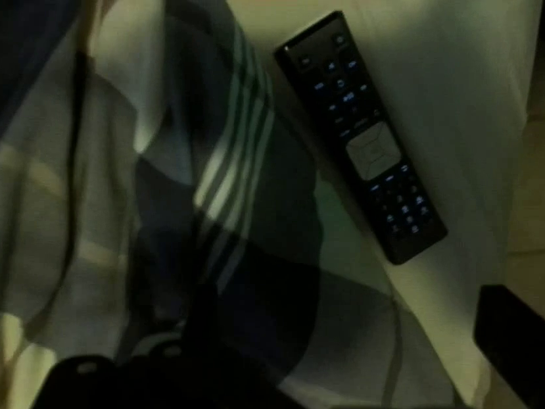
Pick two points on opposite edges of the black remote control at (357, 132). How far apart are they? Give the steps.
Actual span ~ 18.5 cm
Edges: (306, 29), (418, 253)
Span in the image = sqrt((418 - 306)**2 + (253 - 29)**2) = 250 px
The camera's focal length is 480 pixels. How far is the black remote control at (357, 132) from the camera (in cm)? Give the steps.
Depth = focal length * actual span / span in the image = 480 * 18.5 / 250 = 35.5 cm
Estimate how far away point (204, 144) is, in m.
0.238
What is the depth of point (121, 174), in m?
0.239
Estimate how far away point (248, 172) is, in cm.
25.2
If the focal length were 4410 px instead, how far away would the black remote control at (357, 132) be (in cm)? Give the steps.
Depth = focal length * actual span / span in the image = 4410 * 18.5 / 250 = 326.3 cm
